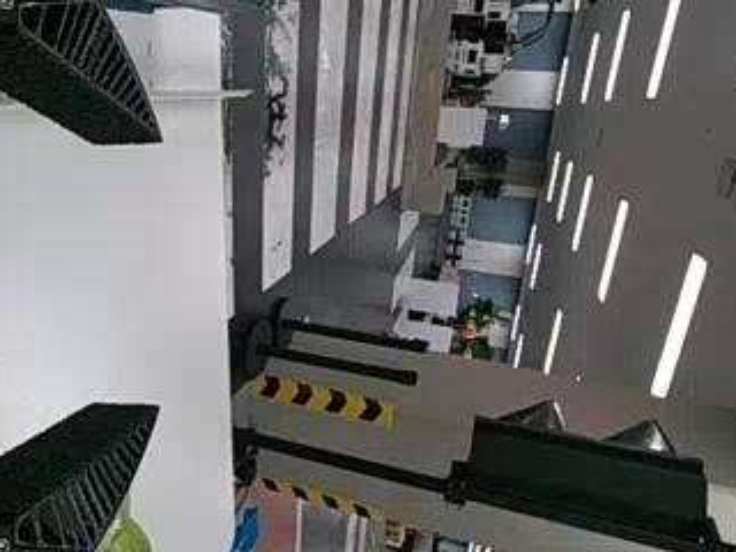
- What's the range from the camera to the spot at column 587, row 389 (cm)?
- 295.8 centimeters.
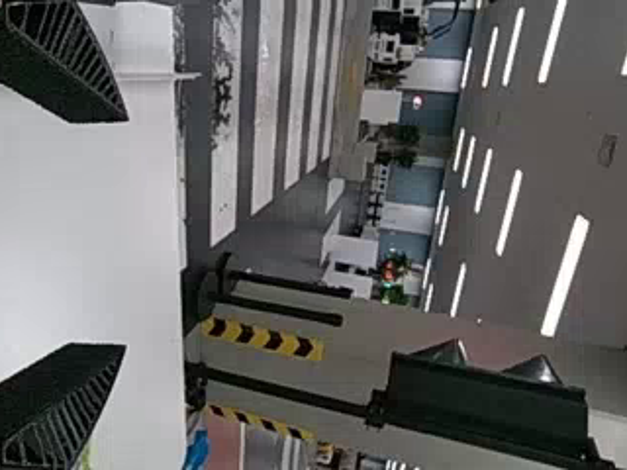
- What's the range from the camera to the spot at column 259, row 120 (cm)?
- 320.5 centimeters.
